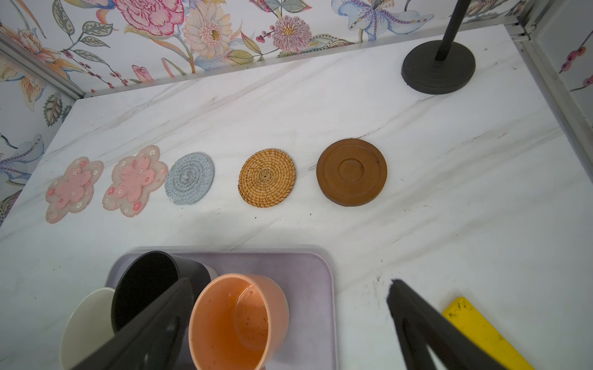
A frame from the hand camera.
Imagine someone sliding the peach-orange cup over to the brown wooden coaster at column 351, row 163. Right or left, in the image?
right
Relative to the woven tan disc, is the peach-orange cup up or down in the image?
down
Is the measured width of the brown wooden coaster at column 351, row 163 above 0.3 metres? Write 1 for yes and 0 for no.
0
